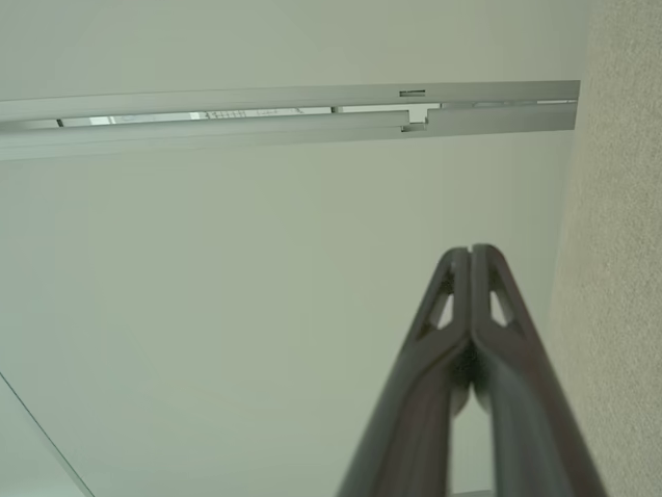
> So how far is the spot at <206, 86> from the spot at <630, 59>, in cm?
Roughly 53.6 centimetres.
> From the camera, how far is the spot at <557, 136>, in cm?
Approximately 64.9 centimetres.
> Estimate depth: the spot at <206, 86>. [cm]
Looks like 67.0 centimetres.
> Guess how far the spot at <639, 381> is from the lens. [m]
Estimated at 0.266 metres.
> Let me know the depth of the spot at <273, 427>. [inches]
About 41.0 inches.
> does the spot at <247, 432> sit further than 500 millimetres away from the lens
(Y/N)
Y
